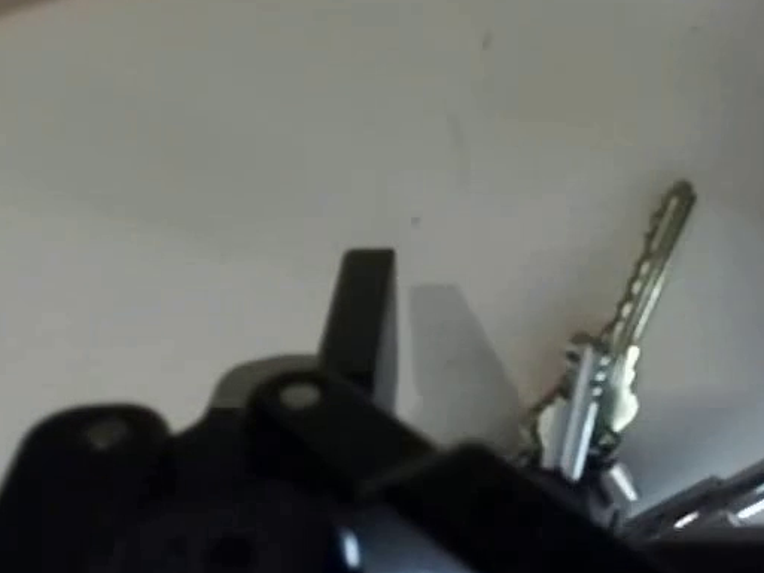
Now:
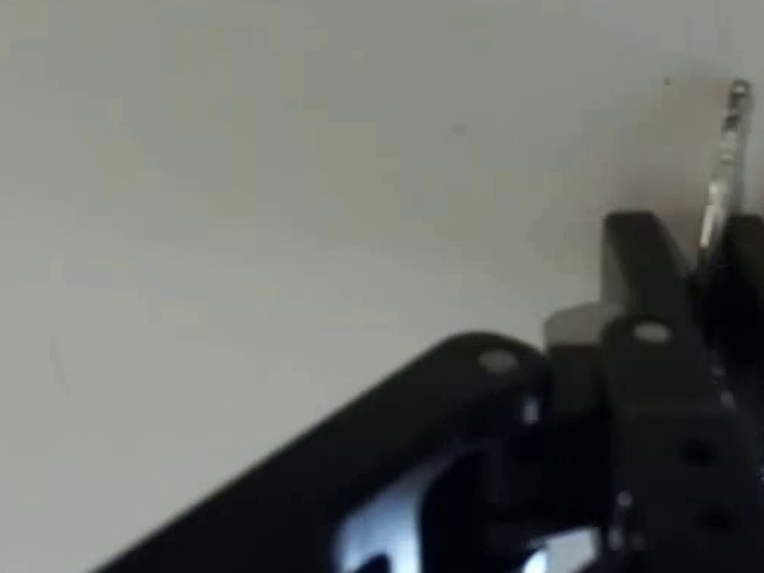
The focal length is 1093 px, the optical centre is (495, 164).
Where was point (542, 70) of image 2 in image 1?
[300, 208]
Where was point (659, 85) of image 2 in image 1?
[407, 225]
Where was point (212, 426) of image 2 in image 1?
out of view
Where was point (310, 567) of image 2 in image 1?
on the gripper
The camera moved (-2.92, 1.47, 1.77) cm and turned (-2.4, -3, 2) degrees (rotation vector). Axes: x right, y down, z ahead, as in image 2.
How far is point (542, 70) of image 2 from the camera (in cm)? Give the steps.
Same point in image 1: (300, 208)
Lens distortion: small
With the camera's turn undone = (300, 208) rotated by (2.4, 3, -2) degrees = (360, 168)
Shift in x = 360 − 542 = -182 px
Pixels from centre = 360 − 495 = -135 px
Depth = (focal length × move right − pixels from centre × move ahead) / shift = (1093 × (-2.92) − (-135) × 1.77) / (-182) = (-3191.56 − (-238.95)) / (-182) = -2952.61 / (-182) = 16.2 cm
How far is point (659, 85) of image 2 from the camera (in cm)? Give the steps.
Same point in image 1: (407, 225)
Lens distortion: small
With the camera's turn undone = (407, 225) rotated by (2.4, 3, -2) degrees = (466, 181)
Shift in x = 466 − 659 = -193 px
Pixels from centre = 466 − 495 = -29 px
Depth = (focal length × move right − pixels from centre × move ahead) / shift = (1093 × (-2.92) − (-29) × 1.77) / (-193) = (-3191.56 − (-51.33)) / (-193) = -3140.23 / (-193) = 16.3 cm
